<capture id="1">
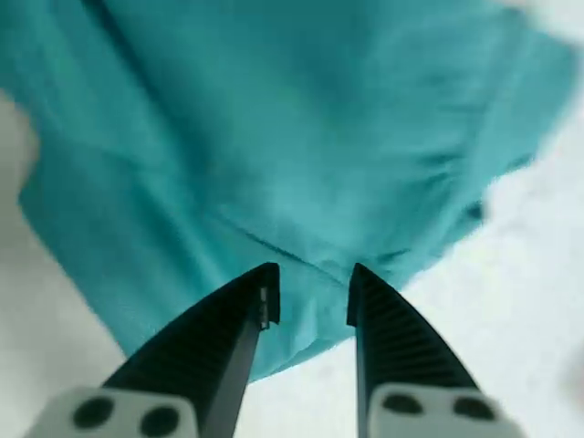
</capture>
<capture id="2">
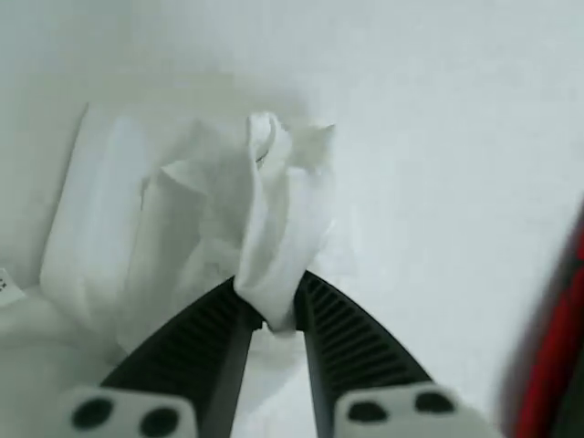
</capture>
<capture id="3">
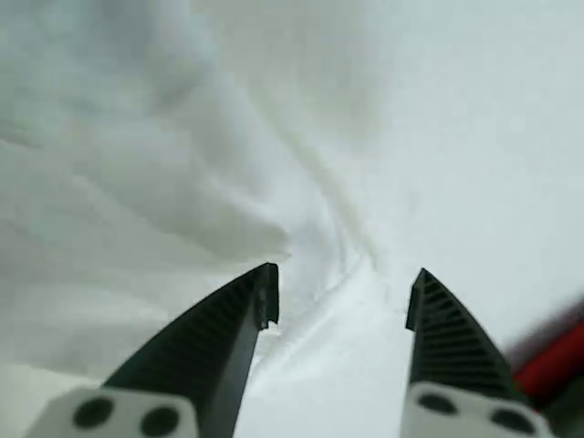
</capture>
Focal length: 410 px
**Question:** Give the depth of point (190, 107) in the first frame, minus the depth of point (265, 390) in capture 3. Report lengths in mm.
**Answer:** -38 millimeters.

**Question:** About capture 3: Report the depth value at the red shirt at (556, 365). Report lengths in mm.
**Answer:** ~183 millimeters.

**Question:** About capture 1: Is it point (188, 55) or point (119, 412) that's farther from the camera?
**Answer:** Point (188, 55).

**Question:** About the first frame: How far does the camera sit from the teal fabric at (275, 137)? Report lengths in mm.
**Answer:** ~153 millimeters.

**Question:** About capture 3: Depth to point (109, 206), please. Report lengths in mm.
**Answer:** ~160 millimeters.

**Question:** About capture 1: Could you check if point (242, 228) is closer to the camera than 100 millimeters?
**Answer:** No.

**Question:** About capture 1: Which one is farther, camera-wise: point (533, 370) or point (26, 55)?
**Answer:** Point (533, 370).

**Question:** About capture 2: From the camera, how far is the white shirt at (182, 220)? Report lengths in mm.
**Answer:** ~167 millimeters.

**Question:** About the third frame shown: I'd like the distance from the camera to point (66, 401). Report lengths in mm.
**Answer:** ~73 millimeters.

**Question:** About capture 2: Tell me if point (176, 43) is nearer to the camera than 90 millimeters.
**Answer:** No.

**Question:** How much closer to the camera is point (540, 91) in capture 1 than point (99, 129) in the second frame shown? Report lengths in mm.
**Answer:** 36 millimeters.

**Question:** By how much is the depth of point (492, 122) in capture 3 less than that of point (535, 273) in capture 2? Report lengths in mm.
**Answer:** 39 millimeters.

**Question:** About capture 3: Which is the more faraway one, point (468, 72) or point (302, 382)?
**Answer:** Point (302, 382).

